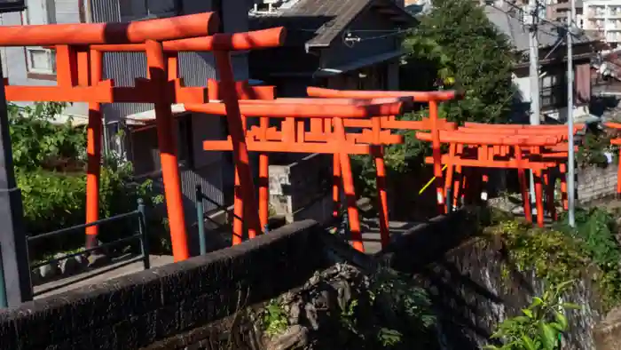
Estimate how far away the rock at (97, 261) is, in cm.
1220.3
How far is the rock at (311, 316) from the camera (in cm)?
916.4
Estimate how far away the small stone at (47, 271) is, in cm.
1154.7
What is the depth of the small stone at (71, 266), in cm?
1183.6
